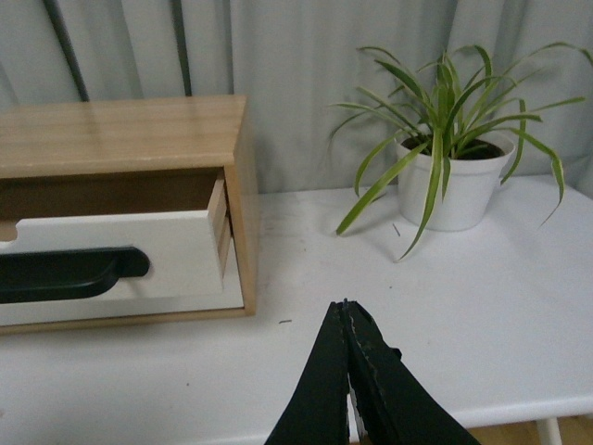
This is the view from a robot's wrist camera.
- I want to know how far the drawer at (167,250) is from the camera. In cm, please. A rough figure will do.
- 29 centimetres.
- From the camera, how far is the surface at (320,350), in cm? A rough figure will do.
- 8 centimetres.
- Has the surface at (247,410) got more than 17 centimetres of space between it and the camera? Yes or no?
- Yes.
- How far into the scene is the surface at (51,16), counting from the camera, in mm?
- 529 millimetres.
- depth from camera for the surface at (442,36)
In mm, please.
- 575 millimetres.
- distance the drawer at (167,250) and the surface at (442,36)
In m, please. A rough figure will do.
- 0.54 metres.
